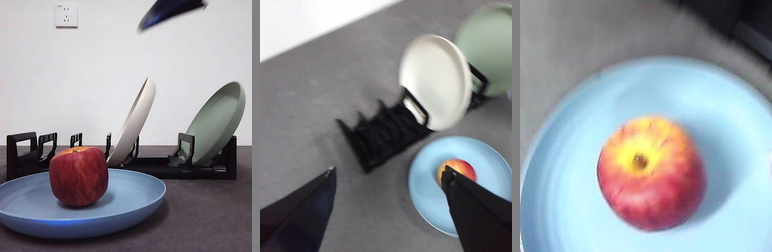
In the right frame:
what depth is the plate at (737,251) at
12.7in
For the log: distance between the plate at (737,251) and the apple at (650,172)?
3.6in
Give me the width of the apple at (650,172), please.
2.6in
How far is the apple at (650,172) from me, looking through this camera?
11.4in
